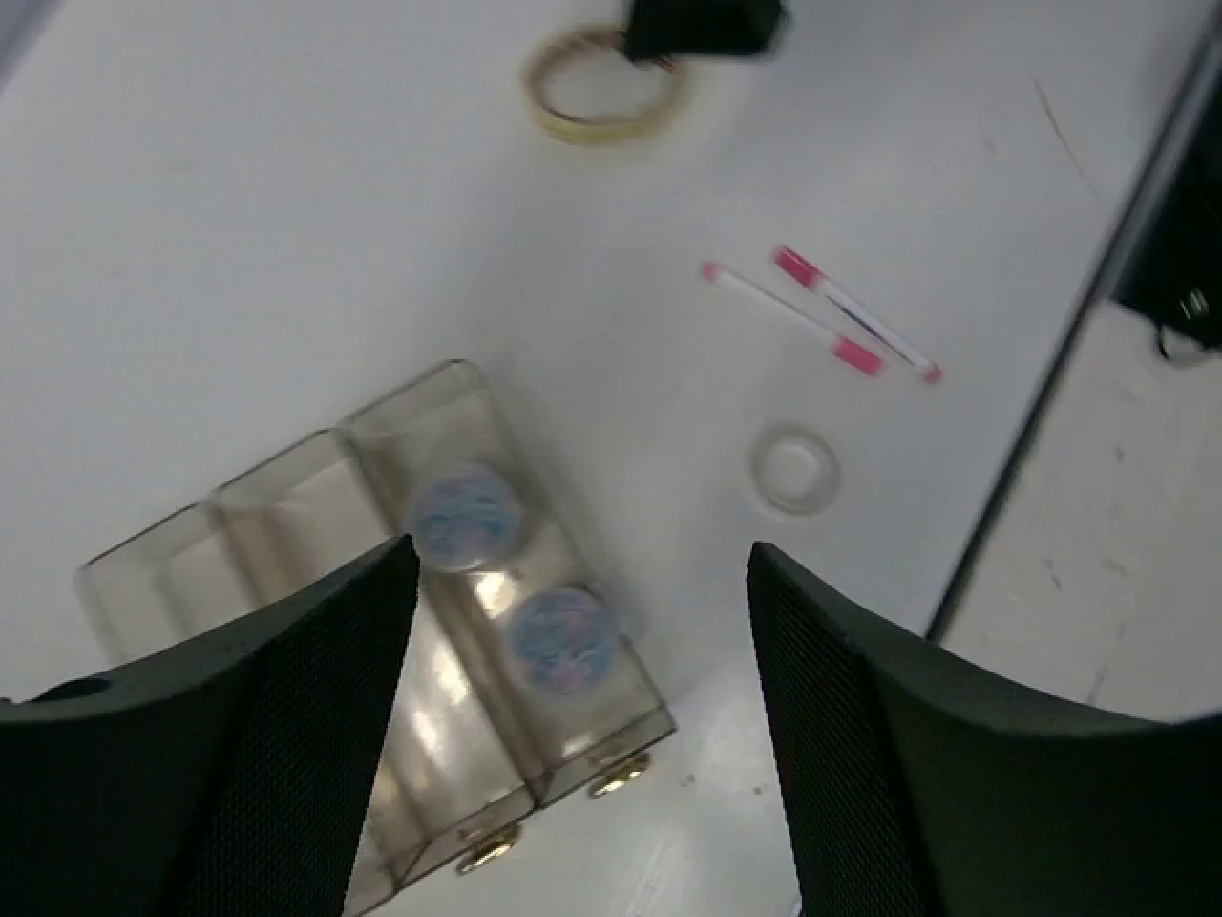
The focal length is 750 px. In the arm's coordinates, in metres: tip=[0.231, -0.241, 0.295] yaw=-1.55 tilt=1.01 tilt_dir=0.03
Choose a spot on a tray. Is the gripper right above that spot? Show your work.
Tray: pixel (277, 507)
Spot straight below the gripper: (614, 559)
Gap right in the picture ≈ -0.200 m
Gap up in the picture ≈ 0.029 m
Picture right, in the arm's axes = (cos(yaw), sin(yaw)) = (cos(-1.55), sin(-1.55)) = (0.021, -1.000)
Picture up, in the arm's axes = (-sin(yaw), cos(yaw)) = (1.000, 0.021)
Move = gap right × picture right + gap up × picture up = -0.200 × (0.021, -1.000) + 0.029 × (1.000, 0.021) = (0.025, 0.201) m
Target = tip + move = (0.231, -0.241) + (0.025, 0.201) = (0.256, -0.040) m
Distance to move = √(0.025² + 0.201²) = 0.203 m
Lined up (within 0.02 m)? 0.203 ≥ 0.02, so no
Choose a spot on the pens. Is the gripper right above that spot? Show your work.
Pens: pixel (793, 318)
Spot straight below the gripper: (614, 559)
Gap right in the picture ≈ 0.107 m
Gap up in the picture ≈ 0.146 m
Picture right, in the arm's axes = (cos(yaw), sin(yaw)) = (cos(-1.55), sin(-1.55)) = (0.021, -1.000)
Picture up, in the arm's axes = (-sin(yaw), cos(yaw)) = (1.000, 0.021)
Move = gap right × picture right + gap up × picture up = 0.107 × (0.021, -1.000) + 0.146 × (1.000, 0.021) = (0.148, -0.104) m
Target = tip + move = (0.231, -0.241) + (0.148, -0.104) = (0.379, -0.345) m
Distance to move = √(0.148² + (-0.104)²) = 0.181 m
Lined up (within 0.02 m)? 0.181 ≥ 0.02, so no
